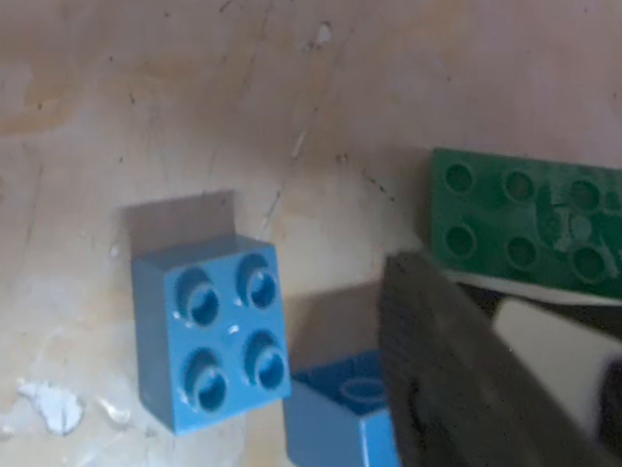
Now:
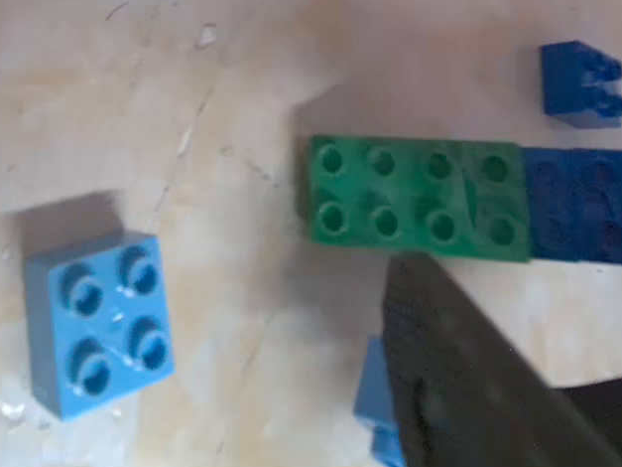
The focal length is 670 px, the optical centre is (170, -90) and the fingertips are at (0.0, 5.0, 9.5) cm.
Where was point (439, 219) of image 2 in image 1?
[586, 254]
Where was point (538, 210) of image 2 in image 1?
out of view
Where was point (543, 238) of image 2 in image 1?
out of view
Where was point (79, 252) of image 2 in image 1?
[195, 256]
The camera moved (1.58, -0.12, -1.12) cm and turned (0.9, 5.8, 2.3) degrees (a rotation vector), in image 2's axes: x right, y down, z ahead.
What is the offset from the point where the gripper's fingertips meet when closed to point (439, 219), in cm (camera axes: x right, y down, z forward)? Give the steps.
In image 1: (586, 254)
Lens distortion: small
Without the rotation = (586, 254) rotated by (-0.9, -5.8, -2.3) degrees = (513, 233)
Parallax in x = 513 - 439 = 74 px
Pixels from centre = 513 - 170 = 343 px
Depth = (focal length * move right - pixels from centre * move ahead) / parallax = (670 * 1.58 - 343 * (-1.12)) / 74 = (1058.6 - (-384.16)) / 74 = 1442.76 / 74 = 19.5 cm
Right of the camera ~ 7.8 cm
Down from the camera ~ 8.4 cm
Offset = (right, down, depth) - fingertips = (7.8, 8.4, 19.5) - (0.0, 5.0, 9.5) = (7.8, 3.4, 10.0) cm
Between the fingers? no
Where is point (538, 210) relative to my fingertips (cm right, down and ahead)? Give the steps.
In image 1: out of view, so can't triangulate
Depth ~ 20.8 cm
Right of the camera ~ 11.4 cm
Down from the camera ~ 8.7 cm
Offset = (right, down, depth) - fingertips = (11.4, 8.7, 20.8) - (0.0, 5.0, 9.5) = (11.4, 3.7, 11.3) cm
Between the fingers? no
